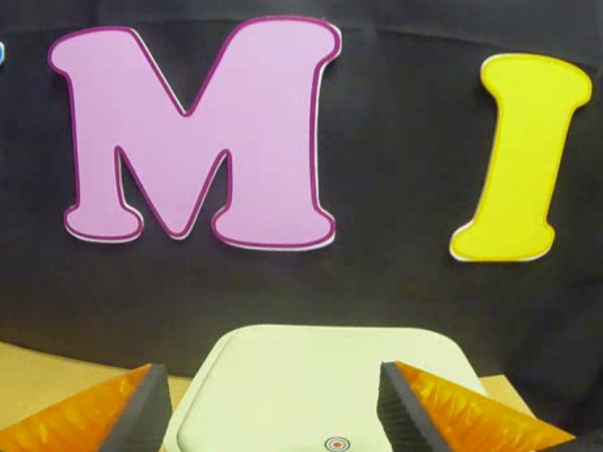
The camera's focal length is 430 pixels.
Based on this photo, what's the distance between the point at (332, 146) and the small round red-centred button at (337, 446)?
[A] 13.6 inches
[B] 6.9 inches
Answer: A
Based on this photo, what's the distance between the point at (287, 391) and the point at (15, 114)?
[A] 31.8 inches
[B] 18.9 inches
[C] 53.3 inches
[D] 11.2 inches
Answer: B
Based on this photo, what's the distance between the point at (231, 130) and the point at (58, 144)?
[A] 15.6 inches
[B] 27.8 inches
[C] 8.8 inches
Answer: C
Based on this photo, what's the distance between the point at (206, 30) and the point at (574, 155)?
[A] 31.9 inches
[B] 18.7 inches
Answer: B
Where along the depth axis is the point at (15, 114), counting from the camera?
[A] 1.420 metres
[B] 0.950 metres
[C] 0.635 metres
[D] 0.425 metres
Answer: D
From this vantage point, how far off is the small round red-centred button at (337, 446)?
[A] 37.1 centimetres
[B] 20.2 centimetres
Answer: B
